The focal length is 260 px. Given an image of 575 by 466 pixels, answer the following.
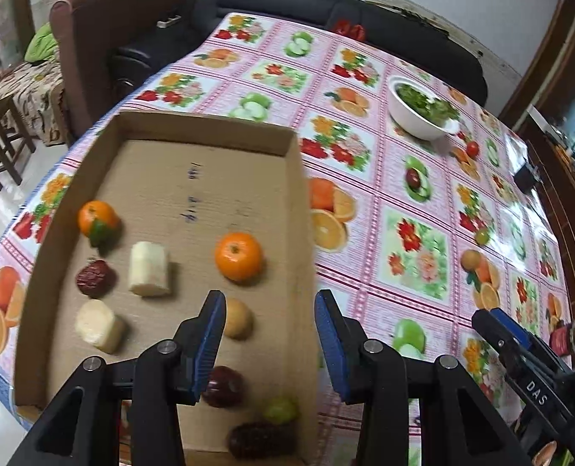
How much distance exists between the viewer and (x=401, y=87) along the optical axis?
37.8 cm

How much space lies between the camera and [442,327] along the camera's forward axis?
0.225m

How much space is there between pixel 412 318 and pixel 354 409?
0.103m

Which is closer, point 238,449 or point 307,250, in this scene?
point 238,449

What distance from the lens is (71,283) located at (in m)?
0.158

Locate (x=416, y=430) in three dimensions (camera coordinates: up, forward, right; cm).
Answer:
(-17.7, 16.4, 12.0)

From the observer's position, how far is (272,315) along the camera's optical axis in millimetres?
194

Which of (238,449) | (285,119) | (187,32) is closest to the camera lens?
(238,449)

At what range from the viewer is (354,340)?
0.274ft

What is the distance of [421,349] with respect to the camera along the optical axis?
20.9 centimetres

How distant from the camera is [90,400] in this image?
4.6 centimetres

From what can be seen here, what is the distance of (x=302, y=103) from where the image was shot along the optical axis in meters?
0.357

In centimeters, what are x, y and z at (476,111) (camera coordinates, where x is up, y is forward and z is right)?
(29.6, 47.2, 47.8)

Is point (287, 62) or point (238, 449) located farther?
point (287, 62)

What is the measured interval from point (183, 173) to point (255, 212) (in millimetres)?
83

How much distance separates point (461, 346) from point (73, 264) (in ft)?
1.266

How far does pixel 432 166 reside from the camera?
354mm

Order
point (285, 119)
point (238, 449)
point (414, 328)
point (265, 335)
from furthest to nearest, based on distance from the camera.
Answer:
point (285, 119)
point (414, 328)
point (265, 335)
point (238, 449)

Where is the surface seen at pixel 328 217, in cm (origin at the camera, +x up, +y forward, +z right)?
(1.5, 26.1, 4.1)

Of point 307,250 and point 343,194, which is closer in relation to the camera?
point 307,250

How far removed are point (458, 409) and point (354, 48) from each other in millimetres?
588

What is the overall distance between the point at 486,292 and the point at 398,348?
0.170 m

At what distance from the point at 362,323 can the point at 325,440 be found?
10.6cm
